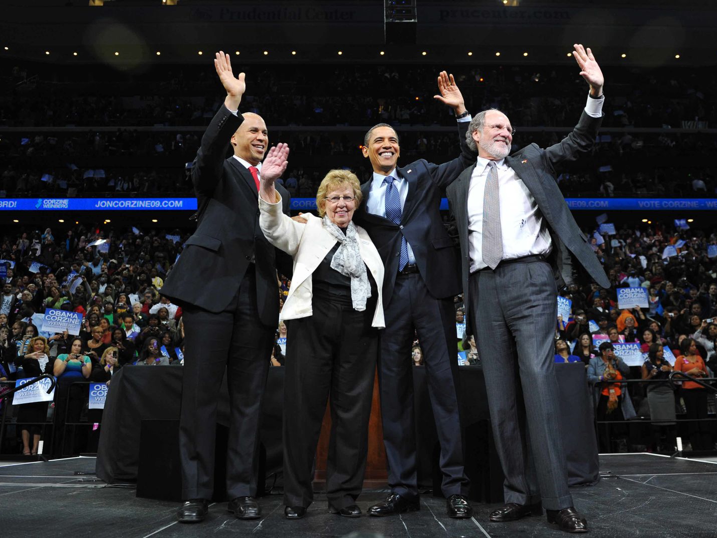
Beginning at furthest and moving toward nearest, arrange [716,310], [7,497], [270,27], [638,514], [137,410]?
[270,27] > [716,310] > [137,410] > [7,497] > [638,514]

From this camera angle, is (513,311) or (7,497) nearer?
(513,311)

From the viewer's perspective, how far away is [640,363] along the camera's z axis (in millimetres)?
8038

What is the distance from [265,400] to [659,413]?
538cm

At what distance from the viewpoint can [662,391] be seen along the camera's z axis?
292 inches

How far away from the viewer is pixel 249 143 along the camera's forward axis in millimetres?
3211

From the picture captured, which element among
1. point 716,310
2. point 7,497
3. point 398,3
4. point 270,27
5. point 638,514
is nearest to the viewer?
point 638,514

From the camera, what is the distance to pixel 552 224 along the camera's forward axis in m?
2.81

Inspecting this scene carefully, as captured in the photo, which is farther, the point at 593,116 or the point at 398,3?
the point at 398,3

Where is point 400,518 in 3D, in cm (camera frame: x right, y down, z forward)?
(18, 106, 266)

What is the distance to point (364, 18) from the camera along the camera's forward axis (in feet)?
80.6

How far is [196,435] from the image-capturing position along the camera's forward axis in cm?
279

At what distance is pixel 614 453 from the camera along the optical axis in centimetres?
645

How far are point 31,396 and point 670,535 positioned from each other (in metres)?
6.73

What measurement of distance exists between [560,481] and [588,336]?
6.03 m

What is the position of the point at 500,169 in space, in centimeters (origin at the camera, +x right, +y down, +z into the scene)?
(69, -48, 303)

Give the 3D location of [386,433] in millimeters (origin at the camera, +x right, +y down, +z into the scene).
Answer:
(130, 763, 2912)

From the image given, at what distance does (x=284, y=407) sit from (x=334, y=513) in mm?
519

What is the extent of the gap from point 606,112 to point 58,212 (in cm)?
2043

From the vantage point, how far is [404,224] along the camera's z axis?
3144mm

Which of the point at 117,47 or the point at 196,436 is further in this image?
the point at 117,47

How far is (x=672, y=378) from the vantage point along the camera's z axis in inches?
260

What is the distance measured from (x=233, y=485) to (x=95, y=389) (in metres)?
4.59
